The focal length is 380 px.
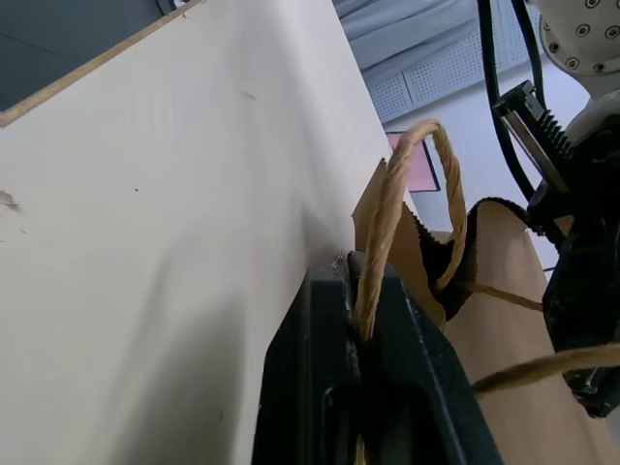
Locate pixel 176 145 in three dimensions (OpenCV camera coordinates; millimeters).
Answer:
(-40, -27, 120)

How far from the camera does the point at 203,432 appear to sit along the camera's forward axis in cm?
9.0

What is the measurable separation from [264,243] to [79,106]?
0.258 feet

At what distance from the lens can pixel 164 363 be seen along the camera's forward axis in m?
0.09

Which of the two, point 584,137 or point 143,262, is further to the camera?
point 584,137

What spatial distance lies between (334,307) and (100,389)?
49 millimetres

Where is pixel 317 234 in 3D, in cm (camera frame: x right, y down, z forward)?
(0.6, 0.2, 21.4)

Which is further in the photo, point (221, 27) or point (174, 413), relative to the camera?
point (221, 27)

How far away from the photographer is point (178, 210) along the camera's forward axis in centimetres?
11.0

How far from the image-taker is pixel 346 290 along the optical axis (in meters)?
0.07

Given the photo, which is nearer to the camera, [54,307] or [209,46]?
[54,307]

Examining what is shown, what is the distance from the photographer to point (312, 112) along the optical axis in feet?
0.95

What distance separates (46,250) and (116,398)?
32mm

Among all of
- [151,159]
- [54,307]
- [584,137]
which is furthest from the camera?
[584,137]

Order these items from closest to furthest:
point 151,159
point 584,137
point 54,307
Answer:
point 54,307 → point 151,159 → point 584,137

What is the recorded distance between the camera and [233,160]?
0.493 ft

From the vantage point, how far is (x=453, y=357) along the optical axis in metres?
0.06

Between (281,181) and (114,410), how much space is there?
131 millimetres

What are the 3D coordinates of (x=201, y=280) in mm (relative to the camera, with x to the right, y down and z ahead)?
(-29, 14, 108)

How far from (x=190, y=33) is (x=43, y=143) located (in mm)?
93

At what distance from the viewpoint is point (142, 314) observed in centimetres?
8.8

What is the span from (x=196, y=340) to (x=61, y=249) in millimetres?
39

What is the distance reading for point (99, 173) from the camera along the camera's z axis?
0.296 ft
